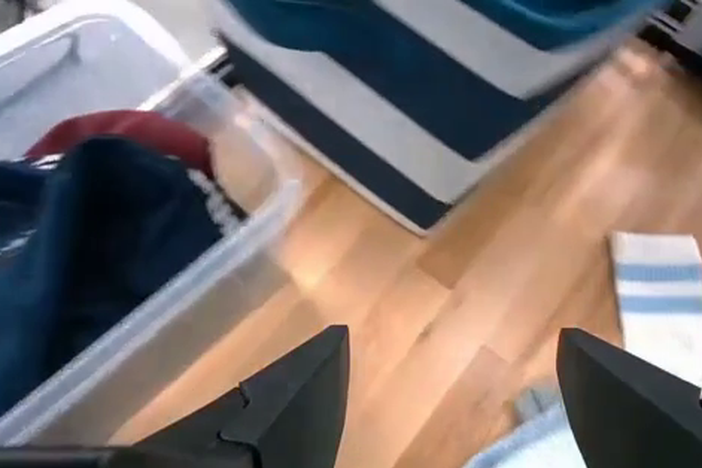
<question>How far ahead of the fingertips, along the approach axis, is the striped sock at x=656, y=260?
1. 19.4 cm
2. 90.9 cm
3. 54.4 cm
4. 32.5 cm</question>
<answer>4.</answer>
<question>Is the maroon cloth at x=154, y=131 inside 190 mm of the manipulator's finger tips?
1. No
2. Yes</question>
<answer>1.</answer>
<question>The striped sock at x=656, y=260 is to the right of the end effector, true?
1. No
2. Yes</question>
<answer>2.</answer>
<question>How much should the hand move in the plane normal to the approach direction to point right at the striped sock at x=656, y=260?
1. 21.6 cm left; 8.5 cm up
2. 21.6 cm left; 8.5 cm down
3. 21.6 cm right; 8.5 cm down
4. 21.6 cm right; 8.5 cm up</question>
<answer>3.</answer>
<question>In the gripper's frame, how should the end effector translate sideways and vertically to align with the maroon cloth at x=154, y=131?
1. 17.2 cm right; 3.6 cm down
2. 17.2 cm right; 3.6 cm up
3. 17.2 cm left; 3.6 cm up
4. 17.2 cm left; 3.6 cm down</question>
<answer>3.</answer>
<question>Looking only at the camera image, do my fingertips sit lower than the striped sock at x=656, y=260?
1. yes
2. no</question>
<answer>1.</answer>
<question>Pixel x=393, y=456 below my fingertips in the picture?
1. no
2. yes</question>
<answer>2.</answer>
